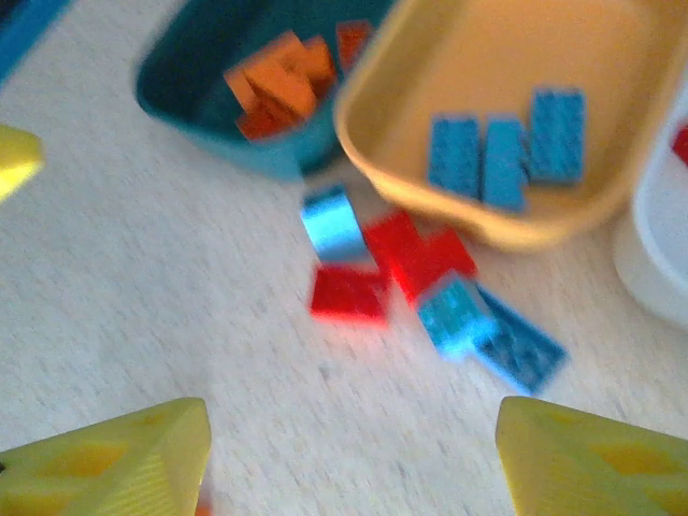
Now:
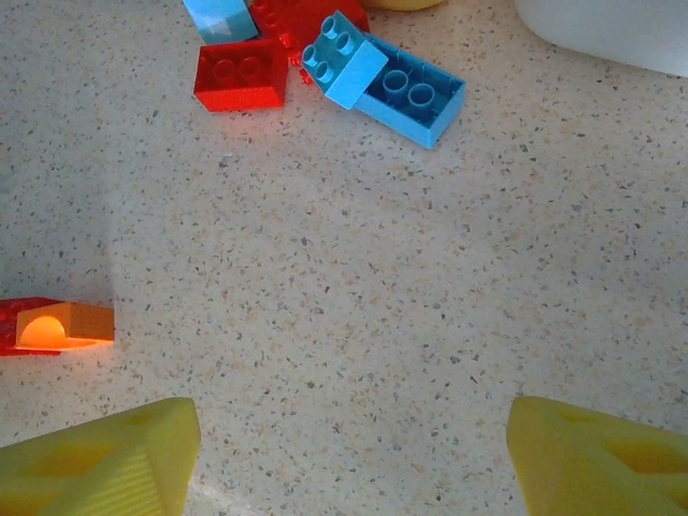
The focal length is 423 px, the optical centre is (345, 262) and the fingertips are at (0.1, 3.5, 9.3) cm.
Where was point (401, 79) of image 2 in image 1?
[509, 339]
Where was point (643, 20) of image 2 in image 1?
out of view
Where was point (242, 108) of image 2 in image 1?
[347, 321]
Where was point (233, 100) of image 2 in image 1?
[340, 316]
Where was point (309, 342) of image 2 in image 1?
out of view
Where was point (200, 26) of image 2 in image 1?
[315, 242]
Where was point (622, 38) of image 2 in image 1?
out of view
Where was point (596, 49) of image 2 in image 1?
out of view
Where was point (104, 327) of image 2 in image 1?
out of view
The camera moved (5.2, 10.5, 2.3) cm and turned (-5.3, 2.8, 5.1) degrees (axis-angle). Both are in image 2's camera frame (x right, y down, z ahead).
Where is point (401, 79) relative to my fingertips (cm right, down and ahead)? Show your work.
Match in image 1: (509, 339)
Lens distortion: small
Corrected for the turn = (509, 339) rotated by (5.3, -2.8, -5.1) degrees = (488, 285)
Parallax in y = 285 - 79 = 206 px
Pixels from centre = 285 - 262 = 23 px
Depth = (focal length × move down - pixels from centre × move ahead) / parallax = (423 × 10.5 - 23 × 2.3) / 206 = (4441.5 - 52.9) / 206 = 4388.6 / 206 = 21.3 cm
Right of the camera = (x - centre x) × depth / focal length = (401 - 345) × 21.3 / 423 = 2.8 cm
Down from the camera = (y - centre y) × depth / focal length = (79 - 262) × 21.3 / 423 = -9.2 cm
From the fingertips = (right, down, depth) - fingertips = (2.8, -9.2, 21.3) - (0.1, 3.5, 9.3) = (2.7, -12.7, 12.0) cm
Would closing now pinch that exact spot? no
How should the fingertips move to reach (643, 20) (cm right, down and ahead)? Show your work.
Match in image 1: out of view, so can't triangulate
Estimated depth ≈ 17.9 cm
Right of the camera ≈ 12.8 cm
Down from the camera ≈ -10.4 cm
From the fingertips = (right, down, depth) - fingertips = (12.8, -10.4, 17.9) - (0.1, 3.5, 9.3) = (12.7, -13.9, 8.6) cm
Would closing now pinch that exact spot? no
